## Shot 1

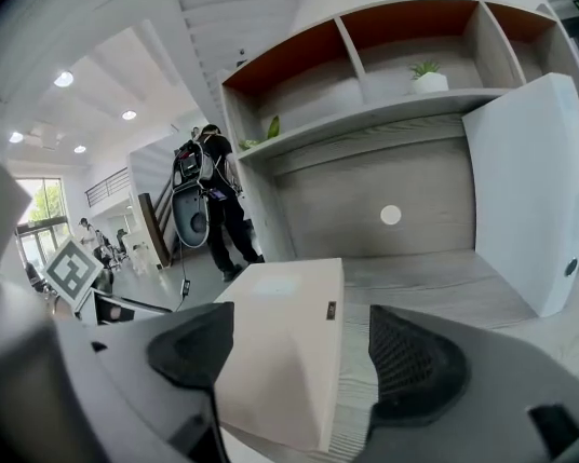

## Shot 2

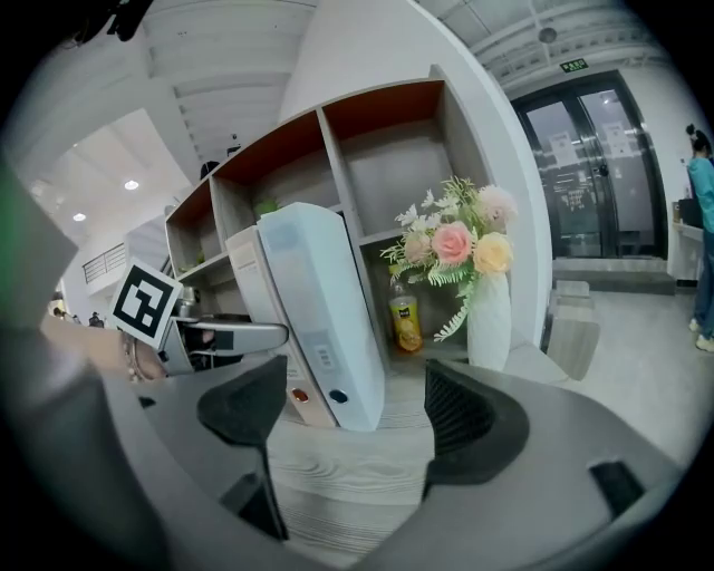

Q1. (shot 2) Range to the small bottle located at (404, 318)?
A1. roughly 34.8 centimetres

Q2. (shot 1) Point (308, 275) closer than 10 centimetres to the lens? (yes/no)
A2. no

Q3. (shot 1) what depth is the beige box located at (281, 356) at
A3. roughly 16.0 centimetres

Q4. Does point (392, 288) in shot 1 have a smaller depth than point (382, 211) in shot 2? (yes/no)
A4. yes

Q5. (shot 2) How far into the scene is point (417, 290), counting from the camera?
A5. roughly 39.4 centimetres

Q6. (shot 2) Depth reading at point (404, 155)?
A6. roughly 34.1 centimetres

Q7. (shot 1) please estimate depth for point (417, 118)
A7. roughly 24.3 centimetres

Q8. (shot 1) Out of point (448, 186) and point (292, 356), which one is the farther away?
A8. point (448, 186)

